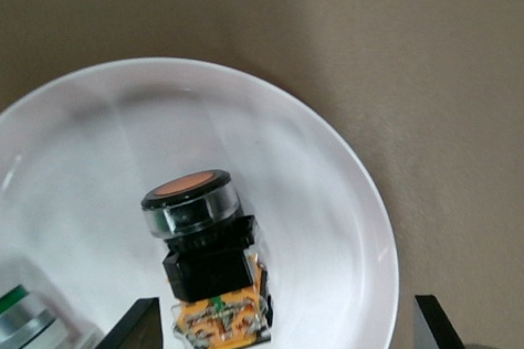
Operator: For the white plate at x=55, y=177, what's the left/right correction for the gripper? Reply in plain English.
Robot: In the left-right direction, the white plate at x=55, y=177 is displaced from the claw by 4 in left.
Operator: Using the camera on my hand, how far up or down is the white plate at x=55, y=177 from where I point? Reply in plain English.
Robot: The up/down move of the end effector in its own frame that lines it up with the white plate at x=55, y=177 is 2 in up.
